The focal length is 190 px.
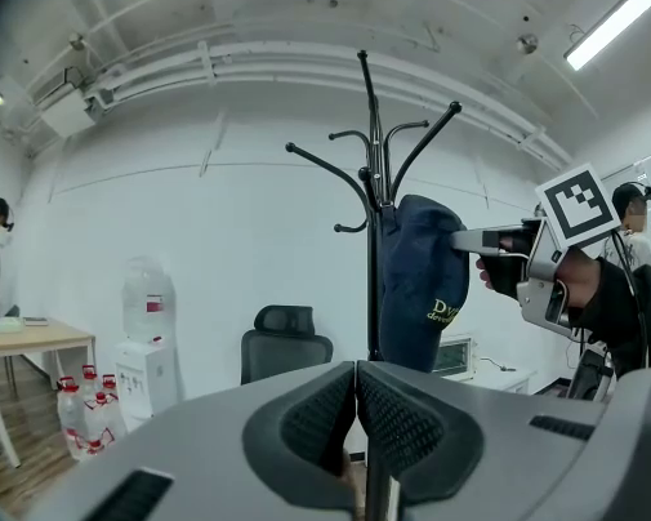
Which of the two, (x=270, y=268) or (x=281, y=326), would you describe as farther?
(x=270, y=268)

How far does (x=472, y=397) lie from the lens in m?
0.053

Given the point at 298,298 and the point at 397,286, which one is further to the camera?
the point at 298,298

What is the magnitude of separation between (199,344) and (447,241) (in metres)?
1.532

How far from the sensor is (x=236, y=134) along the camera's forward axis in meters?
1.490

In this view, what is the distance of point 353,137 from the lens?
1.533m

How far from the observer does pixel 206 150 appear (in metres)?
1.451

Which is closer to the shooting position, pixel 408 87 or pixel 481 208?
pixel 408 87

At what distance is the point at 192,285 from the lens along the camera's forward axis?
1.255m

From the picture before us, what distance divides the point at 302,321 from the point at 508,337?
1.801 m

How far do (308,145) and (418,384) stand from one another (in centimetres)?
175.4

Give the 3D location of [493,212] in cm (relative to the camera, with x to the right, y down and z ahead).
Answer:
(162.4, -49.2, 147.2)

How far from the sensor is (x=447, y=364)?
80.0 centimetres

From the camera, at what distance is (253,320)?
4.030ft

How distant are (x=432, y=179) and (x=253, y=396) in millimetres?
1888

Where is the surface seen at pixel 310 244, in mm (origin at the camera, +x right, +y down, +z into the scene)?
(-106, -110, 1334)

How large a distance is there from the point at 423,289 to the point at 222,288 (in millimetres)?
1324

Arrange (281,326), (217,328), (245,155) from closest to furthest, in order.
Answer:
(281,326), (217,328), (245,155)

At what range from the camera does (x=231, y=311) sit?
1234mm

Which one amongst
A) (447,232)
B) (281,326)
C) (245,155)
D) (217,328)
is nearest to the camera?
(447,232)

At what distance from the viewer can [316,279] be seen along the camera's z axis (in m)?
1.291

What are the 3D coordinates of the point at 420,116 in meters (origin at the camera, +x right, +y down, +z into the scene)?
(0.953, -1.535, 1.628)

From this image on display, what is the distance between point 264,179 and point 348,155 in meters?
0.697
